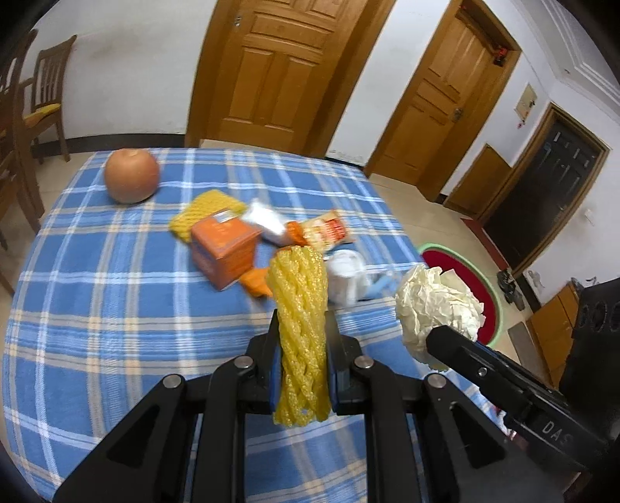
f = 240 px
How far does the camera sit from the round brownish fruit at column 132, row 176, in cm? 20.0 centimetres.
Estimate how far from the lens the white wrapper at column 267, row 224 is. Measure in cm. 24.0 centimetres.
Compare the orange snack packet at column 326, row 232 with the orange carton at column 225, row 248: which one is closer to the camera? The orange carton.
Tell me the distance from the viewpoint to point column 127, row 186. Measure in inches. 8.0 inches.
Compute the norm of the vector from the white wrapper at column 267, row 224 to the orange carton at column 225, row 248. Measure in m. 0.074 metres.
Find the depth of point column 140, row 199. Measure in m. 0.229 metres.
